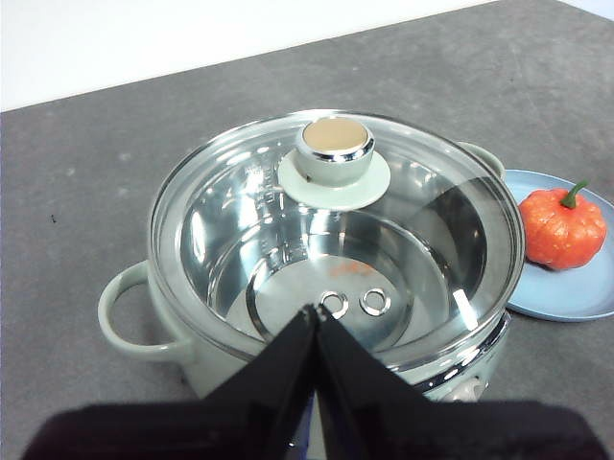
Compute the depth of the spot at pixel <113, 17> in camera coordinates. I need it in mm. 632 millimetres
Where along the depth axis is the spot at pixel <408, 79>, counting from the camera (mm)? 704 millimetres
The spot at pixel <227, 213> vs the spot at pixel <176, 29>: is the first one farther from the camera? no
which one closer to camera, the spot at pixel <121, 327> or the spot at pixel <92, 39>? the spot at pixel <121, 327>
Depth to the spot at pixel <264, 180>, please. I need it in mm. 366 millimetres
